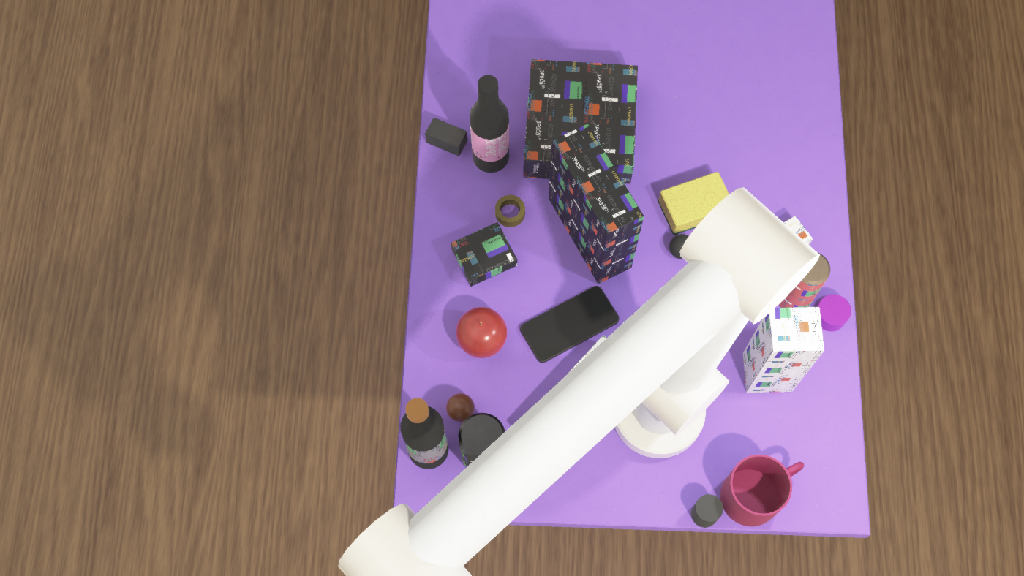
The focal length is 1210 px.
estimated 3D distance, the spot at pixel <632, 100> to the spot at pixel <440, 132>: 0.31 m
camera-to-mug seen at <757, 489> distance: 1.78 m
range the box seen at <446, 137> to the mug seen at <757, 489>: 0.73 m
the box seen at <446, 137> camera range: 1.95 m
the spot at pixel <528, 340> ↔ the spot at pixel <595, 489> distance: 0.25 m
